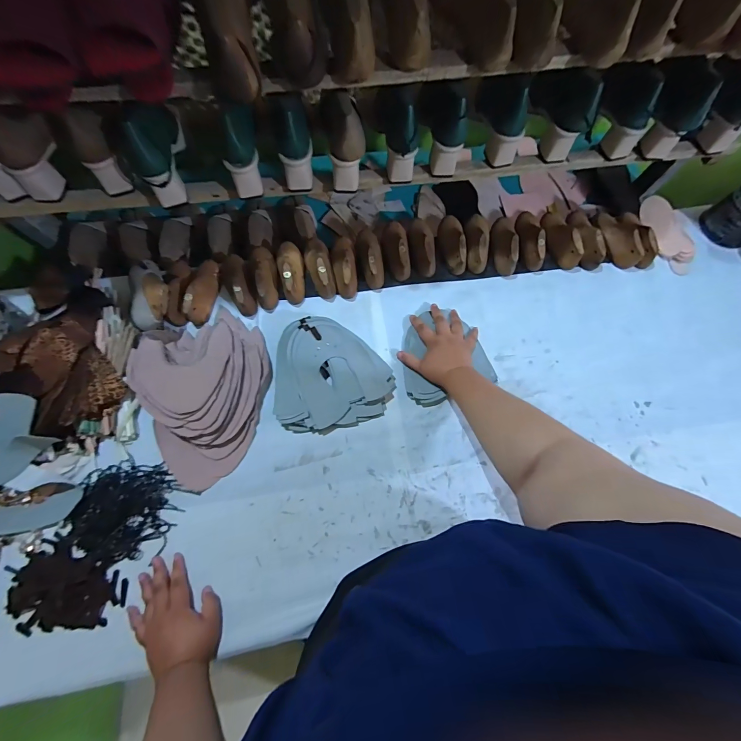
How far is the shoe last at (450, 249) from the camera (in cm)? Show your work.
Edges: (447, 215), (456, 276)
Actual span ≈ 12.6 cm
Span in the image = √((456 - 447)² + (276 - 215)²) = 62 px
Focal length ≈ 350 px
Distance from the camera = focal length · actual span / span in the image = 350 · 12.6 / 62 = 71.1 cm
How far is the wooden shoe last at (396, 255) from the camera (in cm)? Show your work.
Edges: (391, 221), (401, 282)
Actual span ≈ 12.9 cm
Span in the image = √((401 - 391)² + (282 - 221)²) = 62 px
Distance from the camera = focal length · actual span / span in the image = 350 · 12.9 / 62 = 72.8 cm
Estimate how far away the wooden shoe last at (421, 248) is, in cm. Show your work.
Edges: (418, 218), (427, 278)
Actual span ≈ 12.7 cm
Span in the image = √((427 - 418)² + (278 - 218)²) = 61 px
Distance from the camera = focal length · actual span / span in the image = 350 · 12.7 / 61 = 72.9 cm
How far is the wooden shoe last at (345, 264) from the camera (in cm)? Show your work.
Edges: (340, 236), (349, 299)
Actual span ≈ 12.8 cm
Span in the image = √((349 - 340)² + (299 - 236)²) = 64 px
Distance from the camera = focal length · actual span / span in the image = 350 · 12.8 / 64 = 70.0 cm
